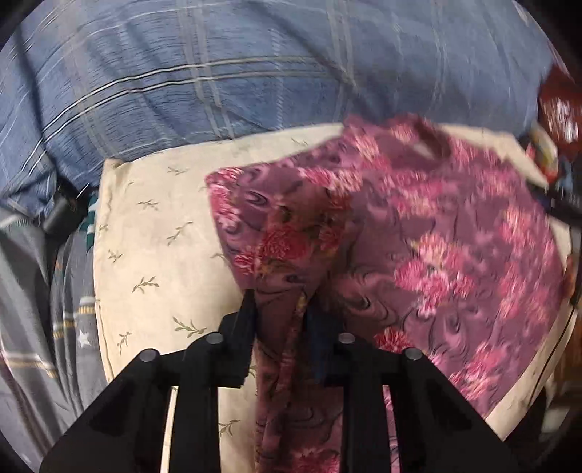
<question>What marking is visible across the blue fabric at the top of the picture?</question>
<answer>The blue fabric bears thin, pale lines that cross one another.</answer>
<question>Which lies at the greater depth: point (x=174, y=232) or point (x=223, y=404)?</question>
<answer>point (x=174, y=232)</answer>
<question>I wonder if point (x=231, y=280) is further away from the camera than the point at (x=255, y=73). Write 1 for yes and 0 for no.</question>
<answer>0</answer>
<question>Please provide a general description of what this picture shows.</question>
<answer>A black two-fingered gripper is positioned over a burgundy floral cloth item spread on a cream surface, with blue fabric behind it.</answer>
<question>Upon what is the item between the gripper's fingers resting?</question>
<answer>It is resting on a cream-coloured fabric surface.</answer>
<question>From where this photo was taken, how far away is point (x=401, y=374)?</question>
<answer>about 6.2 cm</answer>
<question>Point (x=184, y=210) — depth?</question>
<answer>about 16.5 cm</answer>
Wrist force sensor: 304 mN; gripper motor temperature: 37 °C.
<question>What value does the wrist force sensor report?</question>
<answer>The wrist force sensor reports 304 mN.</answer>
